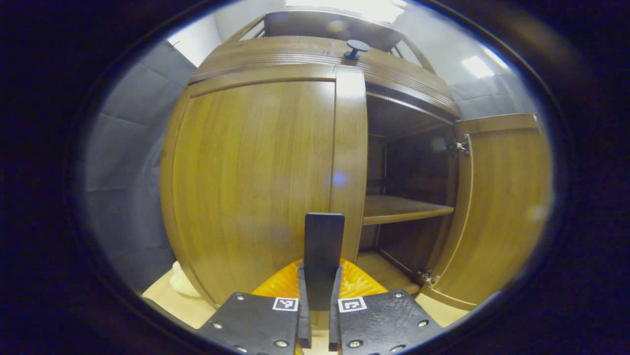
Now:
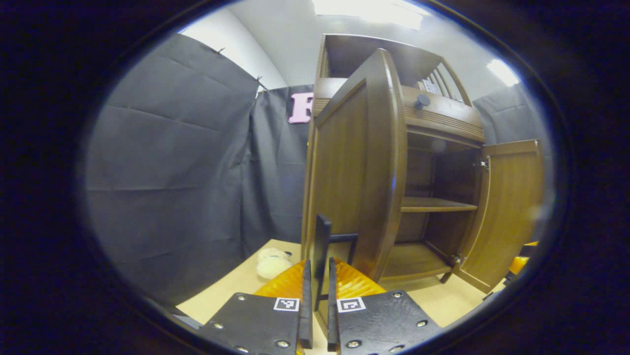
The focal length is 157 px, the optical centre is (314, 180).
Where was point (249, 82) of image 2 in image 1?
[188, 72]
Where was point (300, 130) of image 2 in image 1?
hidden
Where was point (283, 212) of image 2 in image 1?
hidden
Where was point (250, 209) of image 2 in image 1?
hidden
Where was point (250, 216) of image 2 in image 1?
hidden
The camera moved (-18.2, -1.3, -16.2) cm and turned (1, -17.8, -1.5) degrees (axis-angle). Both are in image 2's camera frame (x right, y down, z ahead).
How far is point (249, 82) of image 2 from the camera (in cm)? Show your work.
Match in image 1: (188, 72)
Lens distortion: too large to triangulate
Estimated depth ≈ 129.3 cm
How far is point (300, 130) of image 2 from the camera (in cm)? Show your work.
Match in image 1: hidden, so can't triangulate
Estimated depth ≈ 135.3 cm
